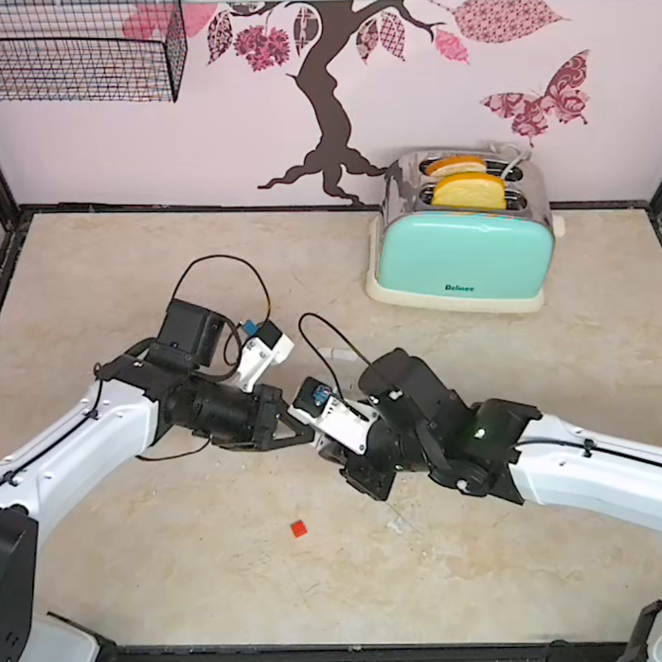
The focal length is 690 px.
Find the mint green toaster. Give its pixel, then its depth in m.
(455, 234), 0.983 m
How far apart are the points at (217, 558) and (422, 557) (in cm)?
25.6
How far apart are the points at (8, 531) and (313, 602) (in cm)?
49.3
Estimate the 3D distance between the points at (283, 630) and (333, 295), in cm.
49.7
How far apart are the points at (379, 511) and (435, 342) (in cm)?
28.4
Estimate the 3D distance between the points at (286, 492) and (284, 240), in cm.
45.3
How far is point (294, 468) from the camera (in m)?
0.924
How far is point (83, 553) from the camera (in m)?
0.859
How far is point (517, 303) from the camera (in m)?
1.081
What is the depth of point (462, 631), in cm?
80.2
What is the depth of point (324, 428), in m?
0.723
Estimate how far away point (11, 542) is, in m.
0.429
